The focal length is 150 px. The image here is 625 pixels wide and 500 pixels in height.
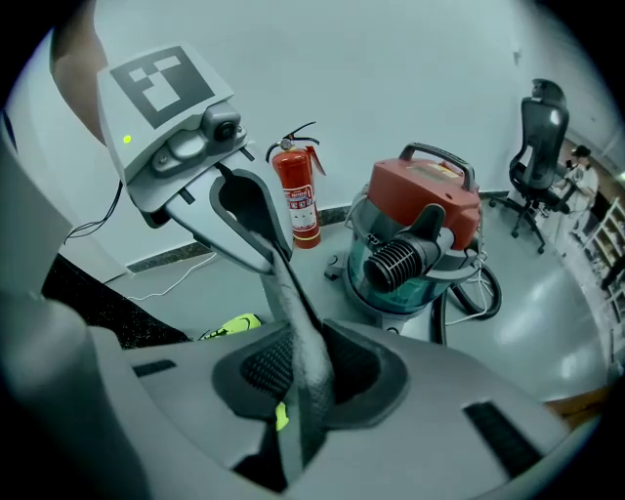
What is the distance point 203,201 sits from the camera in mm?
89

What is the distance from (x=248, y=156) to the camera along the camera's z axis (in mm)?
116

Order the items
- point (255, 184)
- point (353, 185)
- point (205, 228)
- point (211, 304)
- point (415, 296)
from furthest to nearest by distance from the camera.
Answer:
point (353, 185) > point (211, 304) > point (415, 296) > point (255, 184) > point (205, 228)

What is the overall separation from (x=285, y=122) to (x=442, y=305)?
849 millimetres

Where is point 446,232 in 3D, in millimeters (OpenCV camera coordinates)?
(186, -19, 160)

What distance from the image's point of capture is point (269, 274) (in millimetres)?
123

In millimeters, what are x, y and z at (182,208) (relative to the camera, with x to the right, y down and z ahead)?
(-88, -26, 79)

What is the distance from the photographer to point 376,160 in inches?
22.40

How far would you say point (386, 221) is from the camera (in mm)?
222

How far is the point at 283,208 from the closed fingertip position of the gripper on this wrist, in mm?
97

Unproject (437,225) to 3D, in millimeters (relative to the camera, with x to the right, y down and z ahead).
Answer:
(147, -26, 139)

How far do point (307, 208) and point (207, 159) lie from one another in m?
0.461

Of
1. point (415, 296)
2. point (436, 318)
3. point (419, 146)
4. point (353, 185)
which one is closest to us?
point (419, 146)

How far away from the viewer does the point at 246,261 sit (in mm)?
108

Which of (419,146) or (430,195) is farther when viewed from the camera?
(419,146)

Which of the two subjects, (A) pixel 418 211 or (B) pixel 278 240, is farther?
(A) pixel 418 211

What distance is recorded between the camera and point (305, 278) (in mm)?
588

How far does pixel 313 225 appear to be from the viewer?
61.4 cm

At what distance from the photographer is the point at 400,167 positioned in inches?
8.04

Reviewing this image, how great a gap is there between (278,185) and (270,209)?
2.8 cm

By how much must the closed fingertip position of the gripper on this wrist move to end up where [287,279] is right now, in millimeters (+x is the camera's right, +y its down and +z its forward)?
(-11, -28, 2)

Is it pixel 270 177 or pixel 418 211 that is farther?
pixel 418 211

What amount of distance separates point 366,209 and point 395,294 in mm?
212

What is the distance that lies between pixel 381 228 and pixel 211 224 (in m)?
0.239

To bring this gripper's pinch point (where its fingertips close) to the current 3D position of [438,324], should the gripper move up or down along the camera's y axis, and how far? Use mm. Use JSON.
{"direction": "down", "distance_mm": 208}

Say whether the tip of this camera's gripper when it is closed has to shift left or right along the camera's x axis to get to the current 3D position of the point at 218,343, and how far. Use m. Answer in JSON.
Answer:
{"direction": "left", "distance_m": 0.039}

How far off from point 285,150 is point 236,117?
39.8 centimetres
